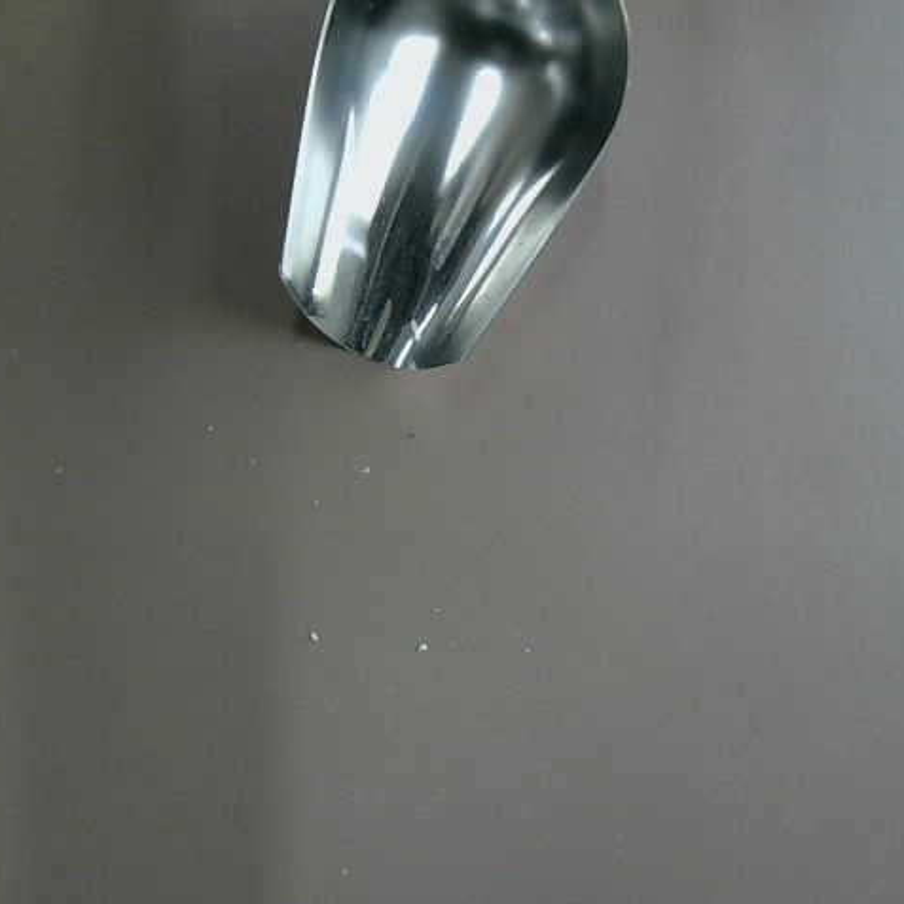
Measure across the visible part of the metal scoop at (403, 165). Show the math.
Real size ~ 9.0 cm
Edge pixels: (297, 146), (575, 196)
Apparent size = sqrt((575 - 297)**2 + (196 - 146)**2) = 282 px
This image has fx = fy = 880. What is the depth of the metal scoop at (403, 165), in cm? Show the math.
Distance from the camera = focal length * real size / apparent size = 880 * 9.0 / 282 = 28.1 cm
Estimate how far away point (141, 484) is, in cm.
31.1
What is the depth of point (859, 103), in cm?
32.2
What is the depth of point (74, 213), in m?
0.31
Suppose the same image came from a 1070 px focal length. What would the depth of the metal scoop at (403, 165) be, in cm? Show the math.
Distance from the camera = focal length * real size / apparent size = 1070 * 9.0 / 282 = 34.1 cm
